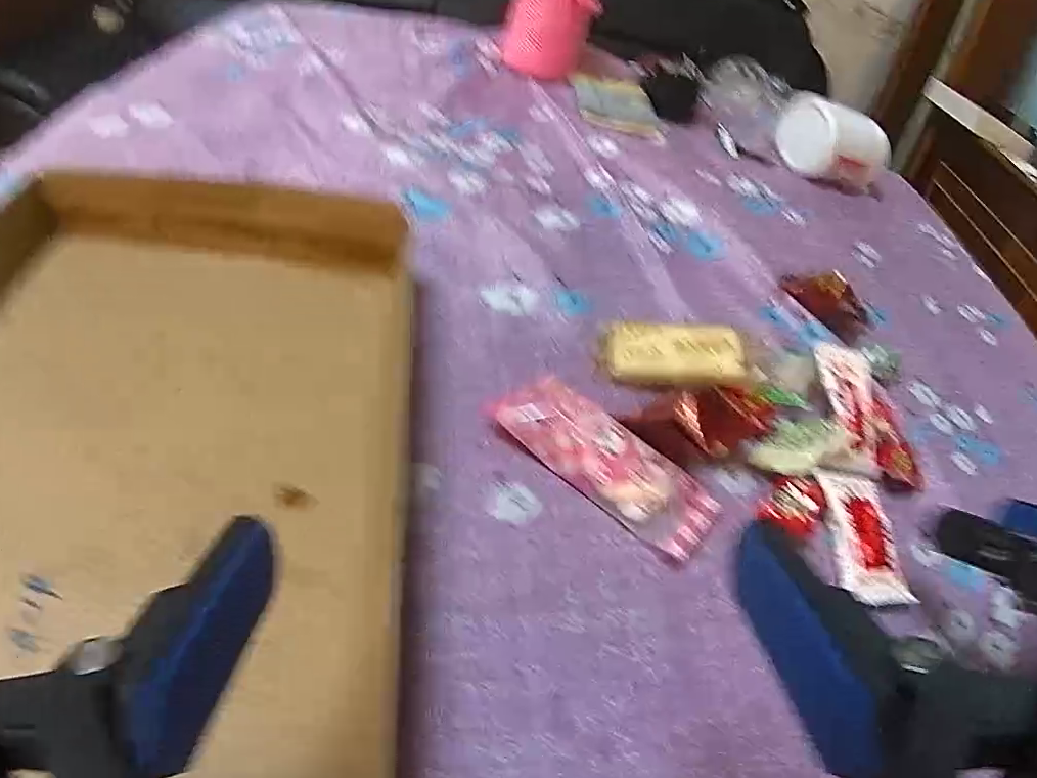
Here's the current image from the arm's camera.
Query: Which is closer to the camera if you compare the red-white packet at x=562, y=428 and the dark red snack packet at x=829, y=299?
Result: The red-white packet.
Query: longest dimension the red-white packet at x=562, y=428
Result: 102 mm.
